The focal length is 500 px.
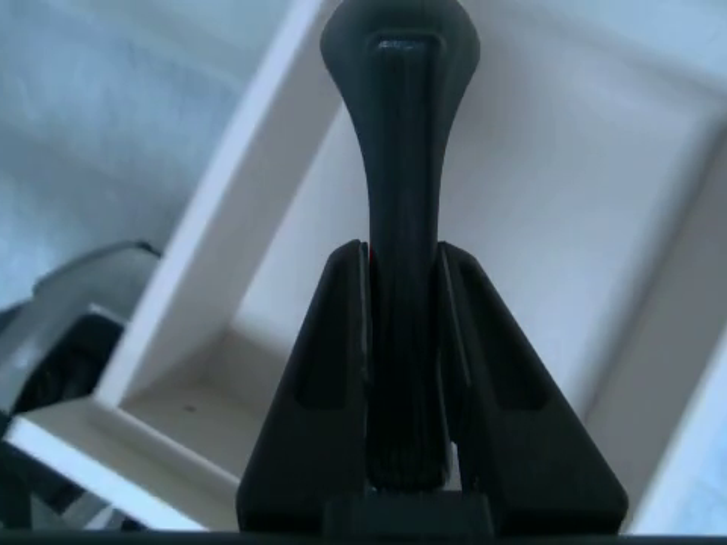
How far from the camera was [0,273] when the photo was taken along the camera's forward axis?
894 millimetres

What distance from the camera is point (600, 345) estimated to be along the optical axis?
38.9 centimetres

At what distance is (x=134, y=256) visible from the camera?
634mm

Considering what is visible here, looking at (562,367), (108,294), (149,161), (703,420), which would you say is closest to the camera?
(703,420)

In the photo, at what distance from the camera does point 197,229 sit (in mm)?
291

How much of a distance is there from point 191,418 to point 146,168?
61.5 centimetres

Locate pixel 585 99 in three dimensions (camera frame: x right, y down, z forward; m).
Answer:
(0.179, -0.140, 0.396)

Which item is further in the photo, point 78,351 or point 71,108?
point 71,108

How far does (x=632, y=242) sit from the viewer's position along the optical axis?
1.290 feet

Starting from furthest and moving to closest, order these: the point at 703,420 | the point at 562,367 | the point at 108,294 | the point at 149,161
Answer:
the point at 149,161
the point at 108,294
the point at 562,367
the point at 703,420

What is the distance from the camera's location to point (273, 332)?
18.06 inches

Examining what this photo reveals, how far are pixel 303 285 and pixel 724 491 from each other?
719 millimetres

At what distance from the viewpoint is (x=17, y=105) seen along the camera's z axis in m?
0.90

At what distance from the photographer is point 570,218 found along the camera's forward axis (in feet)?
1.32

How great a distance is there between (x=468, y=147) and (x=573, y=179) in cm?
8.9

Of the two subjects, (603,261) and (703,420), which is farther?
(603,261)

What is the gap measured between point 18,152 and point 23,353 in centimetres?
47.3

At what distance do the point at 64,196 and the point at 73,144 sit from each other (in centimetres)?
9.4

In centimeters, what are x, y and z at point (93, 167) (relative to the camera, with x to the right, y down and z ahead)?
(-48.2, -18.8, 88.0)

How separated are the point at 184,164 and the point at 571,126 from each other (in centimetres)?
64.5

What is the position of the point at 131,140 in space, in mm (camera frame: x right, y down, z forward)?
(-405, -231, 860)

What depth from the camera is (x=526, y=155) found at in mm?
407

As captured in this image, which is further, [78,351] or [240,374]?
[78,351]
